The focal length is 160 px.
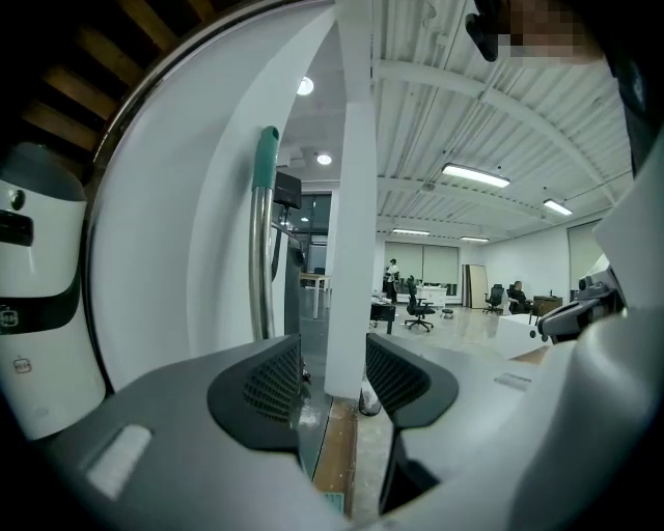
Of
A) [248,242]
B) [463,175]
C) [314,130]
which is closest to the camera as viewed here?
[248,242]

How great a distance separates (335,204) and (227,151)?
22.957ft

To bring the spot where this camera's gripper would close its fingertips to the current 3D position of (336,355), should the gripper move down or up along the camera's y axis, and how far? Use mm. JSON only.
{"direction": "down", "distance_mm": 543}

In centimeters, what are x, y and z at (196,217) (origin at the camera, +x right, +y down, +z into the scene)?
(-10.5, -3.4, 9.4)

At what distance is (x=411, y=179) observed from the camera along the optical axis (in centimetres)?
251.1

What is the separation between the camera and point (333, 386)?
0.88 m

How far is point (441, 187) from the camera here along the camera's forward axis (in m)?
2.42

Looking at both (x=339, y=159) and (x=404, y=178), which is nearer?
(x=404, y=178)

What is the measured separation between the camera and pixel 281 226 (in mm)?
697

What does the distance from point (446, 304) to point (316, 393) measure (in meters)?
5.80

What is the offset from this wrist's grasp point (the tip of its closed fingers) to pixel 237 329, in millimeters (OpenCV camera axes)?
(-100, 11, 16)

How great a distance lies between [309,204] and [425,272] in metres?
5.83

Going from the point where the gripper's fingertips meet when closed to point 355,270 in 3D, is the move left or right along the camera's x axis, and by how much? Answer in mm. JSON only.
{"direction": "right", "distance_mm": 118}

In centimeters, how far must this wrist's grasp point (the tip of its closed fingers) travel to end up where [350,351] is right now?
93.5

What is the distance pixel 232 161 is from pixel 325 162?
6482 millimetres

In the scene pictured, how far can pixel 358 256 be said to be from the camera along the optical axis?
93.1 cm

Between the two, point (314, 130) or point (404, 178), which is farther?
point (314, 130)

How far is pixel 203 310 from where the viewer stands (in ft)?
0.33

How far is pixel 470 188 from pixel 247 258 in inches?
148.51

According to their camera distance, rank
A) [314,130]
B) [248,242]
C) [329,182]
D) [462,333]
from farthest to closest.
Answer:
[329,182] > [314,130] > [462,333] > [248,242]

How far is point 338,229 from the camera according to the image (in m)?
0.96

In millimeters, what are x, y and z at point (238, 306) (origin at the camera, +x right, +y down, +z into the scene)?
(-91, 43, 130)

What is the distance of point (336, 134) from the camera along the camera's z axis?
4047mm

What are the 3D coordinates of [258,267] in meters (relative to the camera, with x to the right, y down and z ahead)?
(-0.071, 0.005, 0.138)

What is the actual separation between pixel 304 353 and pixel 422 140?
297.7cm

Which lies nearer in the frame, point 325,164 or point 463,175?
point 463,175

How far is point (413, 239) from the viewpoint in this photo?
17.382 ft
